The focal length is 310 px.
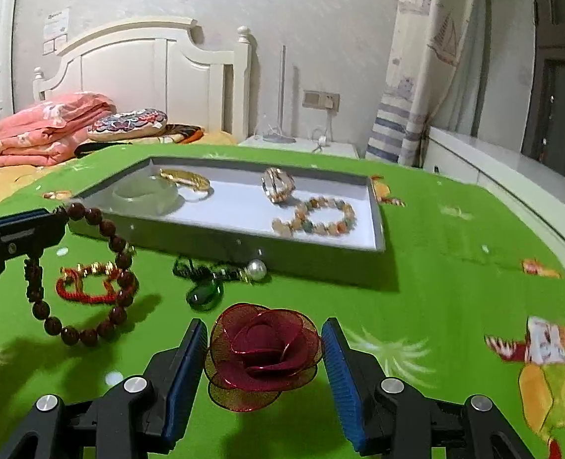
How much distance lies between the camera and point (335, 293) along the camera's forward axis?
0.686 ft

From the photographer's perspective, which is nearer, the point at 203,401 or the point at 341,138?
the point at 203,401

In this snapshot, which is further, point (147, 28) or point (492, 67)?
point (147, 28)

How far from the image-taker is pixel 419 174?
0.502 metres

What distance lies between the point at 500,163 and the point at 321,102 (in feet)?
3.500

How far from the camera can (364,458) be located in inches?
4.17

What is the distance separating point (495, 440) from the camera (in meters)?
0.049

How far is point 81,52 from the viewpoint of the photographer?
52.32 inches

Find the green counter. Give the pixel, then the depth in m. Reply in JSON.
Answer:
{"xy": [436, 302], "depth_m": 0.204}

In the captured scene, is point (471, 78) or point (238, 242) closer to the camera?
point (238, 242)

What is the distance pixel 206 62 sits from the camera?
4.342 feet

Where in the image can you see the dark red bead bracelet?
(123,297)

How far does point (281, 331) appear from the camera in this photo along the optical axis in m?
0.109

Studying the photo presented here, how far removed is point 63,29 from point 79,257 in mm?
2141

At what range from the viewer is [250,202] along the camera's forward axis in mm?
328

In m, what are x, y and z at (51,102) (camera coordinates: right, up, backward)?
(-1.165, 0.688, -1.146)

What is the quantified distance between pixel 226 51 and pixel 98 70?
805 mm

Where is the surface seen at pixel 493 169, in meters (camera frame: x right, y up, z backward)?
(0.408, 0.123, -0.485)

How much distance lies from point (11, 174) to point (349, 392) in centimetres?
160.0
